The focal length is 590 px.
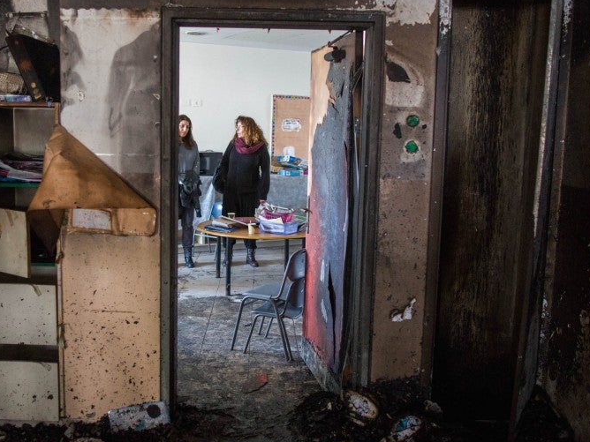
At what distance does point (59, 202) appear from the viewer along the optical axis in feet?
9.19

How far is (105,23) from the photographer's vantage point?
2.88m

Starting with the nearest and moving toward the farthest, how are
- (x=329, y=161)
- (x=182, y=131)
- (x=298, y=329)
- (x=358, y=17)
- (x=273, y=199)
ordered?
(x=358, y=17)
(x=329, y=161)
(x=298, y=329)
(x=182, y=131)
(x=273, y=199)

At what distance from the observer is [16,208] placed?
3.06 metres

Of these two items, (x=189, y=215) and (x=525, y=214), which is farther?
(x=189, y=215)

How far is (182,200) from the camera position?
631 cm

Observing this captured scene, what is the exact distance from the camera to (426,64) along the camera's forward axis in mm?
3025

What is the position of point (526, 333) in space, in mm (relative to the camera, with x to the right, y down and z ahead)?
(1177, 575, 3128)

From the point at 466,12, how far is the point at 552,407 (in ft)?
6.85

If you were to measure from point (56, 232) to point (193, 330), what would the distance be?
1943 mm

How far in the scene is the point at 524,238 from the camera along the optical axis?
10.8ft

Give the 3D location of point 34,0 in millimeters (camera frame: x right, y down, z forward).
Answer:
(-1451, -1232, 3137)

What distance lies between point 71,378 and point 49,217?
888mm

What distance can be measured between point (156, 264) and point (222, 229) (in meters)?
2.01

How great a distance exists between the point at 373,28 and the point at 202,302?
3.28 metres

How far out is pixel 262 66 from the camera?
29.6 ft

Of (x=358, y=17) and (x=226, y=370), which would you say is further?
(x=226, y=370)

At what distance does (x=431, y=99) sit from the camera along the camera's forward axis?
3.05m

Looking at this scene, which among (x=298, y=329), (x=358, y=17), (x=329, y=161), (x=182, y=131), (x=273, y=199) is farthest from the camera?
(x=273, y=199)

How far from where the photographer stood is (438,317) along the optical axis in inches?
133

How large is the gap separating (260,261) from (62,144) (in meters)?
4.39

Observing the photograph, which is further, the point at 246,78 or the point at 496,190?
the point at 246,78

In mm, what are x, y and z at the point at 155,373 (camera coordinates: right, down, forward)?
(-764, 831, 3180)
